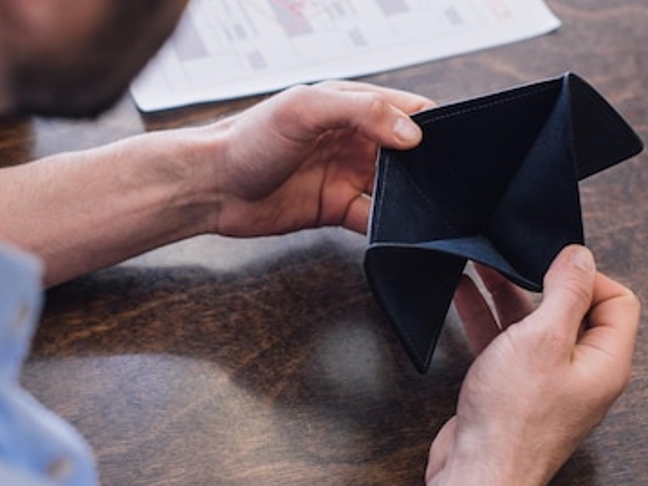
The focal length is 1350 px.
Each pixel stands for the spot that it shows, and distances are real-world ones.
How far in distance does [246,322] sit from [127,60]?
1.14 feet

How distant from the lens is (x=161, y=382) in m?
1.00

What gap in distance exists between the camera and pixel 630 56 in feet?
4.19

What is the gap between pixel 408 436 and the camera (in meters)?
0.99

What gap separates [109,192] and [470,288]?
0.99 feet

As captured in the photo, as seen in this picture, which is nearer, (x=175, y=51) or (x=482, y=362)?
(x=482, y=362)

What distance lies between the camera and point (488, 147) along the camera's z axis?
103 centimetres

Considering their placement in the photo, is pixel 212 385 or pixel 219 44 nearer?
pixel 212 385

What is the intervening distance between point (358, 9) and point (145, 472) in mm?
550

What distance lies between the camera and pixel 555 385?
37.4 inches

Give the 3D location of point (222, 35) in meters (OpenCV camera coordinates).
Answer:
(-0.10, -0.20, 1.28)

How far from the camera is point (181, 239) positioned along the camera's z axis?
1114 millimetres

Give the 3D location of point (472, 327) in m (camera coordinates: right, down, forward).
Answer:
(0.11, 0.06, 1.05)

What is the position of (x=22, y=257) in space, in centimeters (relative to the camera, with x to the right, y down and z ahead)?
(-16, 1, 70)

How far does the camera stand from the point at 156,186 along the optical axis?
1102 millimetres

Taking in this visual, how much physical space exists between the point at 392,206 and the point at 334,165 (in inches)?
5.3

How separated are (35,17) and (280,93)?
50cm

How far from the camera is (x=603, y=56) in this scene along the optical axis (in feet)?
4.20

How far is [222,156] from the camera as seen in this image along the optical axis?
3.66ft

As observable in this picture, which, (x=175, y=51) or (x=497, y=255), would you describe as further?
(x=175, y=51)

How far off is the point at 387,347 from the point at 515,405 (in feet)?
0.42
